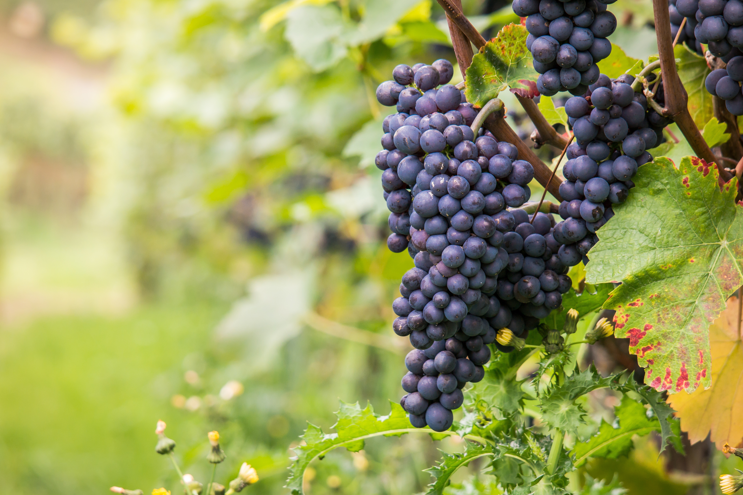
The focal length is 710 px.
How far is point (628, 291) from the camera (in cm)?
39.3
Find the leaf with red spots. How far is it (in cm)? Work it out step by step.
Position in the image: (501, 67)
Endpoints: (472, 104), (528, 33)
Span in pixels = sqrt((528 - 472)**2 + (104 - 33)**2) = 90 px
Real span ~ 4.9 cm
Distance from the camera = focal length * real span / span in pixels = 710 * 4.9 / 90 = 38.7 cm
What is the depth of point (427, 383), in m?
0.389
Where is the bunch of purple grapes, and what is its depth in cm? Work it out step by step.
Position in the image: (458, 240)
Endpoints: (440, 62), (449, 424)
Span in pixels = sqrt((449 - 440)**2 + (424 - 62)**2) = 362 px
Real span ~ 19.5 cm
Distance from the camera = focal length * real span / span in pixels = 710 * 19.5 / 362 = 38.2 cm
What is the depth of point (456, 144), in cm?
37.3
